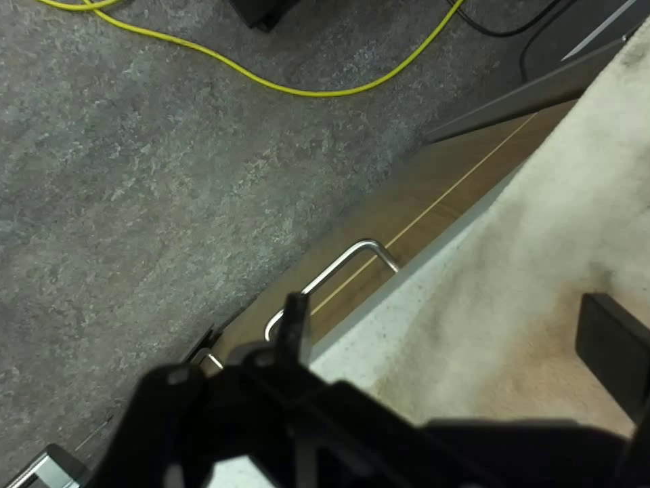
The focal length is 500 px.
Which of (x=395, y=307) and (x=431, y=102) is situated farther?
(x=431, y=102)

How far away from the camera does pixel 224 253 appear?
1168mm

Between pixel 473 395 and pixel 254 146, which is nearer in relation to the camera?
pixel 473 395

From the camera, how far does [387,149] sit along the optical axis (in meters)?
1.111

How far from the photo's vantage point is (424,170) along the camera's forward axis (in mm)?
675

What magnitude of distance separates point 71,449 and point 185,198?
0.715m

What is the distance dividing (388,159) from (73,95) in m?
0.711

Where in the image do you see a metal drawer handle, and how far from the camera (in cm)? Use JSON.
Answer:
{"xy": [339, 261], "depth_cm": 34.7}

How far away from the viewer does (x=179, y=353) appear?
4.005 ft

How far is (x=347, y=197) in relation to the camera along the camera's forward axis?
113.3 centimetres

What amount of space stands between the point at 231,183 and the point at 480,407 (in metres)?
0.967

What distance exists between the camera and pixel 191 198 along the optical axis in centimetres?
115.1

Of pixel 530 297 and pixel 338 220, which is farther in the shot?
pixel 338 220

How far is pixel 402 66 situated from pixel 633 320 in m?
1.037

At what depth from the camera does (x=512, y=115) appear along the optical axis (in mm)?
497

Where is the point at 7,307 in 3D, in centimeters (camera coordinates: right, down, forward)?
(-75.7, 15.1, 121.8)

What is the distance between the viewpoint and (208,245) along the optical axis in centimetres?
116.7

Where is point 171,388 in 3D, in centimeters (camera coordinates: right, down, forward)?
(-3.2, 3.0, 10.5)
